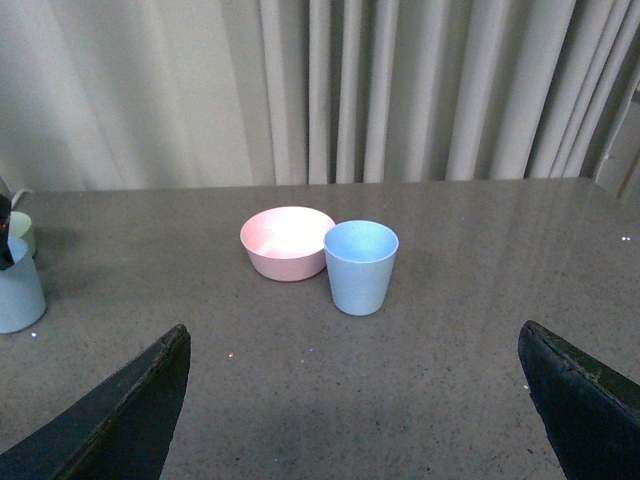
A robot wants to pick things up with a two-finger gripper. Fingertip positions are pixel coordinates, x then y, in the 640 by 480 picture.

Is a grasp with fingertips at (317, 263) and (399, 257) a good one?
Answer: Yes

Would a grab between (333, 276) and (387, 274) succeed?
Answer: No

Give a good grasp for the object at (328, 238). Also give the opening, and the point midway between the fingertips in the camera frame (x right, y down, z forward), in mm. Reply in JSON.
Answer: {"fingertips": [[317, 259], [401, 263]], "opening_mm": 90, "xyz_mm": [42, 18, 430]}

